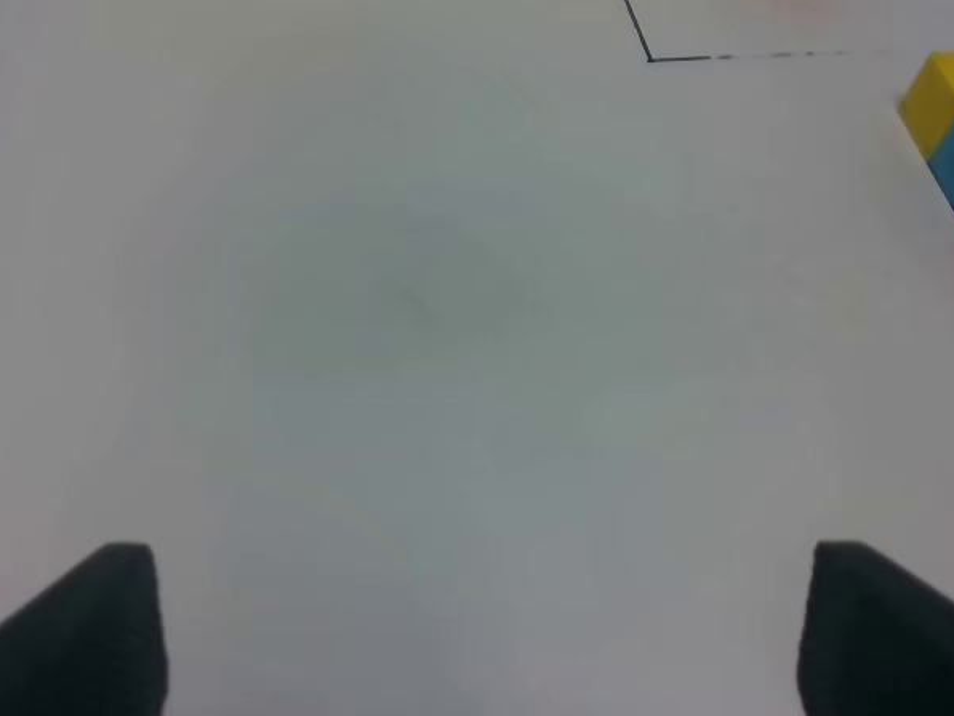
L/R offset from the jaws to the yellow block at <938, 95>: 0.221 m right
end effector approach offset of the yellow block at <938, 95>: 0.366 m
